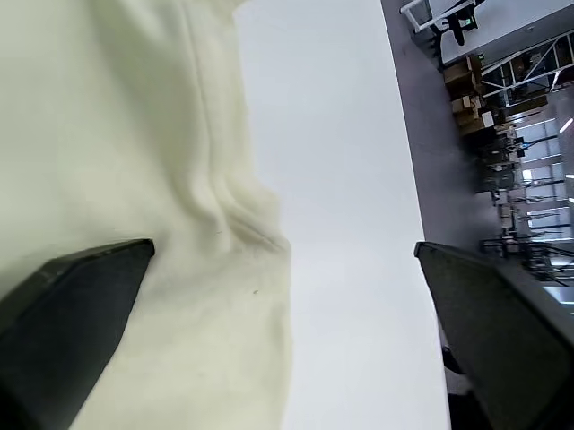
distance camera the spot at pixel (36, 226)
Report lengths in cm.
about 7.7 centimetres
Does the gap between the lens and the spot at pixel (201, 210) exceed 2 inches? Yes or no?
yes
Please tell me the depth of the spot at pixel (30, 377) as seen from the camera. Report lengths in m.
about 0.050 metres
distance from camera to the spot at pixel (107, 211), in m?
about 0.089 metres
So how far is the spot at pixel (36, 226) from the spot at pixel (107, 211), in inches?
about 0.7 inches
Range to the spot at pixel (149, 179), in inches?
about 3.9 inches
